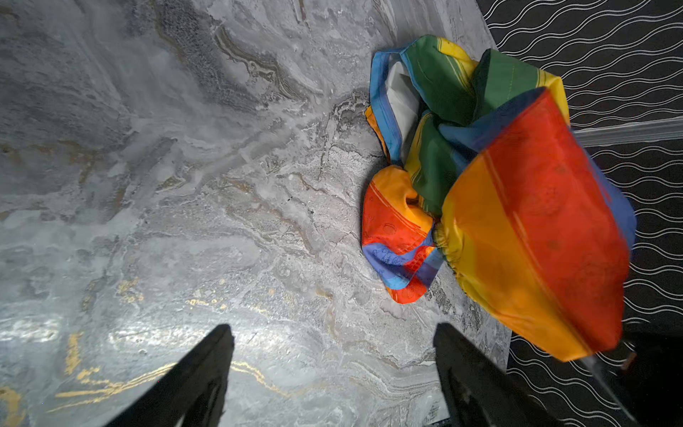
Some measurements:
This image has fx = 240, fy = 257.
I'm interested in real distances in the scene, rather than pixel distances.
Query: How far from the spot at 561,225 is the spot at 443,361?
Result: ~13.9 centimetres
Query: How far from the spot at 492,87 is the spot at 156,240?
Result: ~32.3 centimetres
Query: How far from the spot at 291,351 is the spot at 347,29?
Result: ~32.4 centimetres
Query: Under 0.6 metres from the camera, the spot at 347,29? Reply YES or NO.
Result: YES
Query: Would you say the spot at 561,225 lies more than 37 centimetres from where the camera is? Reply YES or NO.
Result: NO
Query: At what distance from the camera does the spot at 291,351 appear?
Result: ~23.8 centimetres
